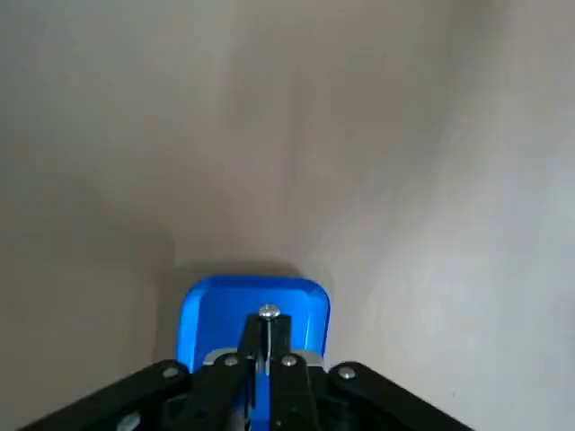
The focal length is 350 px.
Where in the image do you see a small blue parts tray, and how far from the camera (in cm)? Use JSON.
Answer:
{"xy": [215, 310], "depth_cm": 19.4}

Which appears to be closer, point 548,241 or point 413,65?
point 413,65

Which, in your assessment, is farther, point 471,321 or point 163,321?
point 471,321

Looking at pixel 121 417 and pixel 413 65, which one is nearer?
pixel 121 417

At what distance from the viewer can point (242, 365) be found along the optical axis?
0.108 meters

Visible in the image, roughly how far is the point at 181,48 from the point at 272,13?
0.054m

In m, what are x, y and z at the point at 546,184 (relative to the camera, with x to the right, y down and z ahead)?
(0.197, -0.028, 0.264)

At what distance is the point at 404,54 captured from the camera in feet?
0.707

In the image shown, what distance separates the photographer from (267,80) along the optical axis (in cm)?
19.4

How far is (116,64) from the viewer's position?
6.79 inches

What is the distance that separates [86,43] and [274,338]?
16.4 centimetres

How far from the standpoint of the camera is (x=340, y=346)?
0.233 meters

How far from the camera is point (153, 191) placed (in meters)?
0.186

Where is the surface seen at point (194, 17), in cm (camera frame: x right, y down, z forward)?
(-4.9, -10.5, 17.9)

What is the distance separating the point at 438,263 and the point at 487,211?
5.3 cm

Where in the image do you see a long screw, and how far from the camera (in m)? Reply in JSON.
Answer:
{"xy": [269, 313], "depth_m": 0.146}

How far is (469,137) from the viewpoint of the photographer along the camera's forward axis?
0.781ft

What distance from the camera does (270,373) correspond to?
0.103 metres

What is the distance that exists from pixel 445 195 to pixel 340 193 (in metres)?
0.078
